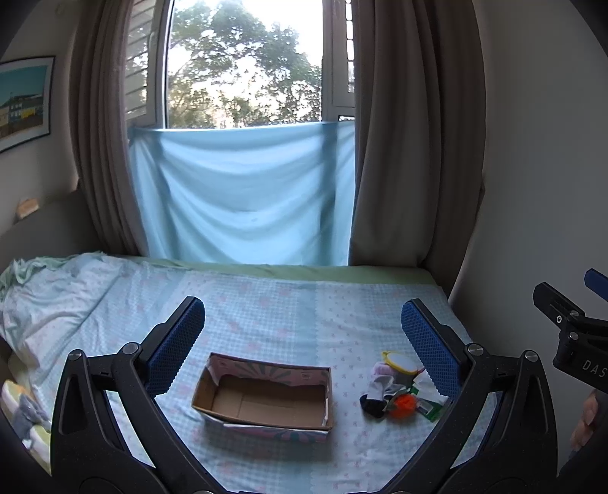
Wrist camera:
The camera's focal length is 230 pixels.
Looking through the camera, the spot at pixel x=409, y=100 is about 69.3 centimeters away.
Of the spot at pixel x=160, y=213 and the spot at pixel x=344, y=368, the more distant from the viewpoint is the spot at pixel x=160, y=213.
The distance from the spot at pixel x=300, y=102 to the spot at pixel x=421, y=221 is 78.1 centimeters.
